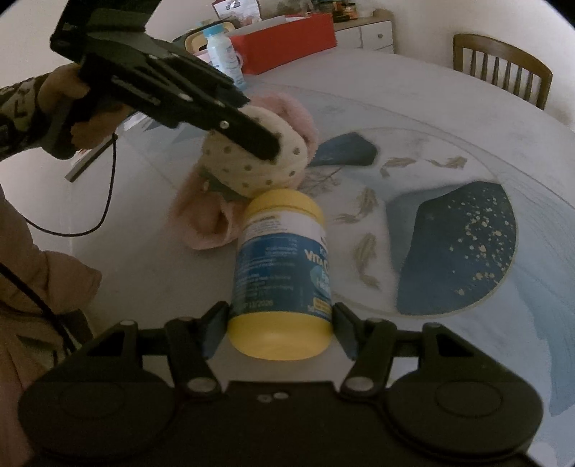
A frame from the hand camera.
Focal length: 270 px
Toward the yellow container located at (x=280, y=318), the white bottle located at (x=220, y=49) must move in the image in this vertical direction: down.
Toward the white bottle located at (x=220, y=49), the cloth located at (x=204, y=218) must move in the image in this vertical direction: up.
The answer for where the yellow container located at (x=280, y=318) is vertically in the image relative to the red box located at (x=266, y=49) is down.
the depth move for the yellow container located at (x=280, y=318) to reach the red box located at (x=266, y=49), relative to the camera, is farther
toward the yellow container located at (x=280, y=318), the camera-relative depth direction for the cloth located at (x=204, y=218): closer
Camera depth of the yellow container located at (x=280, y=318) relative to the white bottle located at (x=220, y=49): closer.
